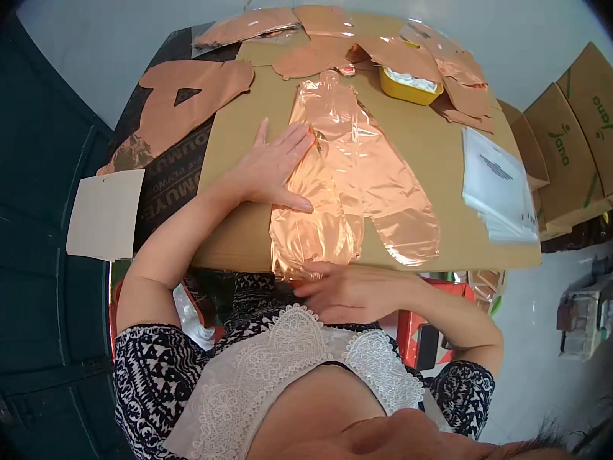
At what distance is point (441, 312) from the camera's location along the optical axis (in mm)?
263

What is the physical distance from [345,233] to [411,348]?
1.799 feet

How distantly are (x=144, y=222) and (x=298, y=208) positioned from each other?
0.974ft

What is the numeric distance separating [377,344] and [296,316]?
11.2 cm

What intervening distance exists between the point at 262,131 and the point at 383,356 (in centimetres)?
39.2

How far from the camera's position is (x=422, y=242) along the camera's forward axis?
355mm

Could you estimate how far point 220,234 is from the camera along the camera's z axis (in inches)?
14.32

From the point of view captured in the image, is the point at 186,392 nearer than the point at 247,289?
Yes

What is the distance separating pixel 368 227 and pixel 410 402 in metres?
0.259

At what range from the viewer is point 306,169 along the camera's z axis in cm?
38.2

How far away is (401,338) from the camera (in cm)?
67.1

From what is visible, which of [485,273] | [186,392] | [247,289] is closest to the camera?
[186,392]

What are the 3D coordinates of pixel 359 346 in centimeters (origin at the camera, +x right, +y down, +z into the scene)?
(6.5, 14.1, 25.6)

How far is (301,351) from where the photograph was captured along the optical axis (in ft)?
0.760

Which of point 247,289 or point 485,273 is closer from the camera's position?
point 247,289

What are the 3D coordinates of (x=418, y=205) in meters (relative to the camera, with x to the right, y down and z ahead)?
(0.191, -0.042, 0.368)

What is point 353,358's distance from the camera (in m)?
0.238

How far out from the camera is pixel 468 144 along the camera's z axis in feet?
1.297

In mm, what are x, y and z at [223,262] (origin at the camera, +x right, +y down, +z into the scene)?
(-131, 51, 355)

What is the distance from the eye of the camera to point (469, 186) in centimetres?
37.5

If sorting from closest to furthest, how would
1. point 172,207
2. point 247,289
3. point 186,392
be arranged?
point 186,392 → point 172,207 → point 247,289

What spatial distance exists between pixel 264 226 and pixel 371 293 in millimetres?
188
